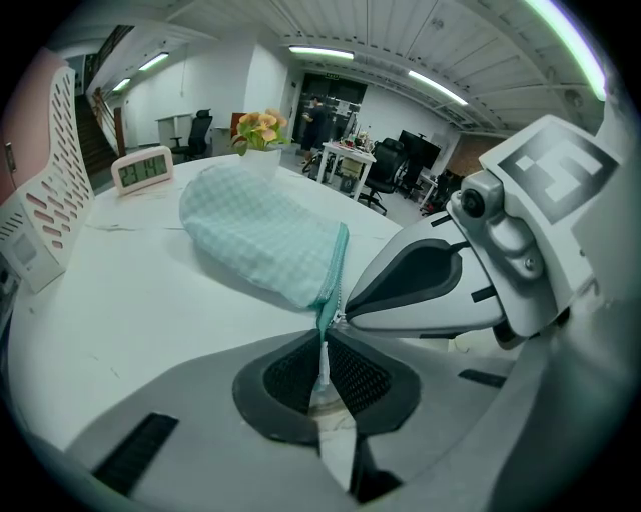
How far back from the lens is the spot at pixel (300, 349)? Roughly is fine. Write numbers in words.
Seventy-eight millimetres.

Of the spot at pixel (377, 157) and the spot at pixel (240, 295), which one is farther from the camera?
The spot at pixel (377, 157).

What depth does the camera see the spot at pixel (410, 268) at? Roughly is fine. Write numbers in words.
One hundred ten millimetres.

How far away from the viewer does the spot at pixel (308, 189) sit? Roughly is fine. Write numbers in words.
Three hundred eighteen millimetres.

